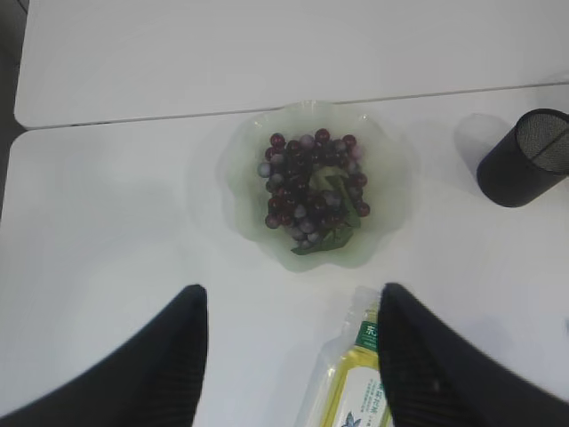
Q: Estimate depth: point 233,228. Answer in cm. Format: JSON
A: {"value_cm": 55.1}
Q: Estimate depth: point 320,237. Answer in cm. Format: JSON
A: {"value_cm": 50.2}
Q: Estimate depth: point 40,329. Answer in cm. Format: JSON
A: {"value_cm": 50.5}
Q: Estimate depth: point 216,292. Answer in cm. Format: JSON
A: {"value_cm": 52.1}
